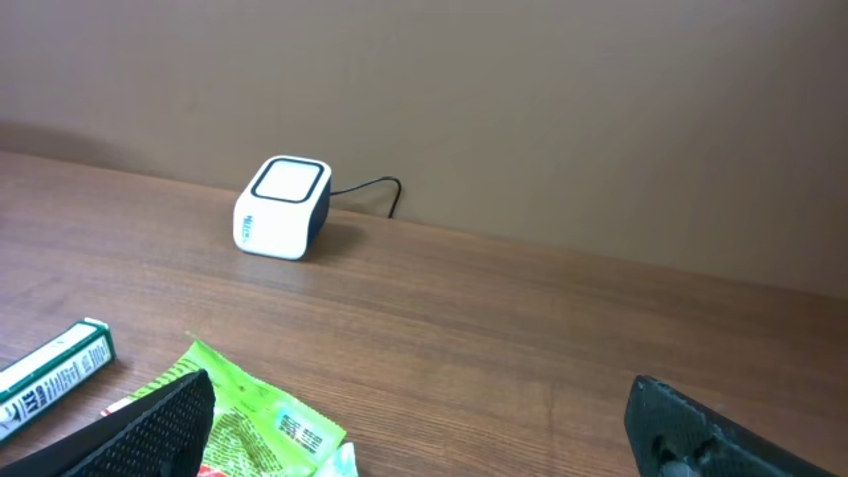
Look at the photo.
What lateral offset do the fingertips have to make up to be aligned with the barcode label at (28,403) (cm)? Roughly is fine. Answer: 25 cm left
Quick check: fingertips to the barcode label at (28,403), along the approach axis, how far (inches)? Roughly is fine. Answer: 5 in
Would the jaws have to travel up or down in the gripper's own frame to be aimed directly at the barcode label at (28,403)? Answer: down
